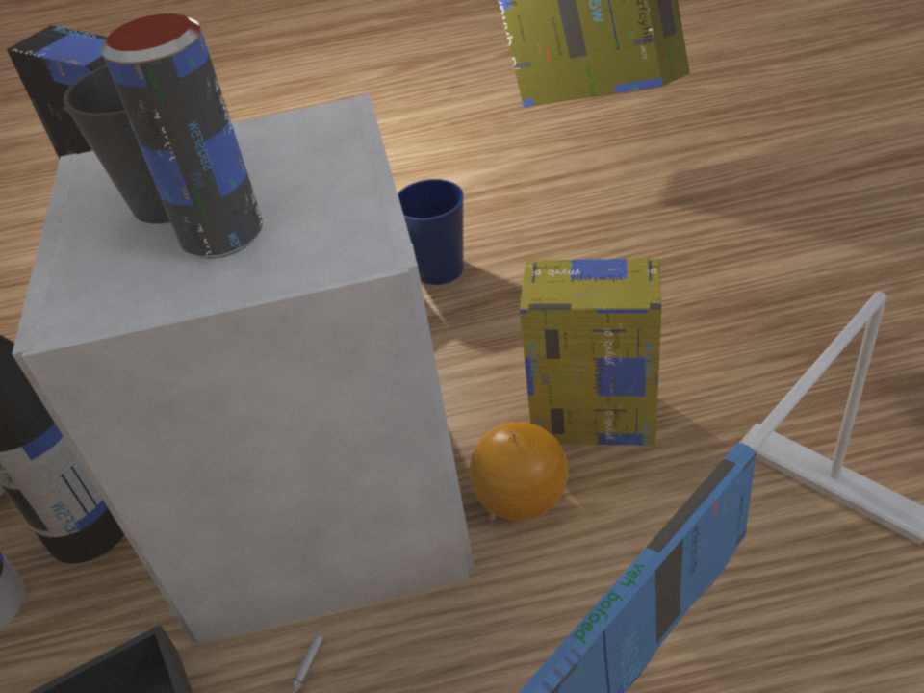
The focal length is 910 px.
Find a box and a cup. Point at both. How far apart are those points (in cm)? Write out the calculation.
Box: pixel (593, 348), depth ≈ 74.6 cm
Cup: pixel (436, 232), depth ≈ 96.3 cm
Difference across the image ≈ 18.2 cm
Depth difference = 96.3 - 74.6 = 21.7 cm
Distance = √(difference across the image² + depth difference²) = √(18.2² + 21.7²) = 28.3 cm
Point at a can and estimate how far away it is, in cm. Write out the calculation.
Pixel: (185, 132)
Edge pixels: (142, 17), (236, 252)
Apparent size = √((236 - 142)² + (252 - 17)²) = 253 px
Real size ≈ 13.9 cm
Depth = focal length · real size / apparent size = 910 · 13.9 / 253 = 50.0 cm
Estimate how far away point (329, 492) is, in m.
0.637
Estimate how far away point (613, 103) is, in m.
1.271
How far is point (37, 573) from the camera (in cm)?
79.6
